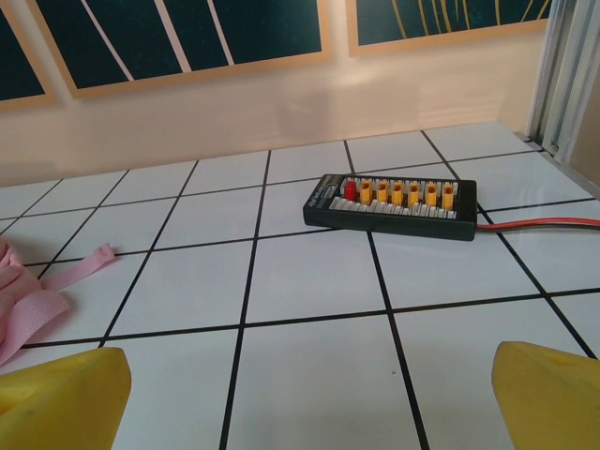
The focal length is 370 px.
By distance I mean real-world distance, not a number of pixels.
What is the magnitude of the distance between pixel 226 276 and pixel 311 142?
0.257 m

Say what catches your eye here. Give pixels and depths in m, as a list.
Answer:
- black box [389,201]: 0.327 m
- loose pink strap [47,295]: 0.276 m

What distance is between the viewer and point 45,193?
0.486 metres

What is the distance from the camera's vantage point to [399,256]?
0.288 metres

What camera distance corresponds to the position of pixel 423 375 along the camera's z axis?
205 millimetres

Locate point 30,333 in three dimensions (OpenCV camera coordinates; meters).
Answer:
(-0.190, 0.074, 0.259)

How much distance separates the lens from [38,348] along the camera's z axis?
0.262 m

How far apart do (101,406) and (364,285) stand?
20.6cm

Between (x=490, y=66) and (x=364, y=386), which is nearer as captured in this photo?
(x=364, y=386)

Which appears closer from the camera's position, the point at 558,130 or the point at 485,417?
the point at 485,417

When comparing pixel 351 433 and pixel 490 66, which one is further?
pixel 490 66

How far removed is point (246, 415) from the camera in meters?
0.200

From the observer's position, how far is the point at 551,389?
71 mm

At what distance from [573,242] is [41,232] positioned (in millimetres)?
503

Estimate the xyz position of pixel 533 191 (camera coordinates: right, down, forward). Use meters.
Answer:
(0.213, -0.034, 0.334)

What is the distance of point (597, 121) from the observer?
39.5cm

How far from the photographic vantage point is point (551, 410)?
7.1cm

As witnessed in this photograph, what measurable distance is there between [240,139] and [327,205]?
0.215 meters
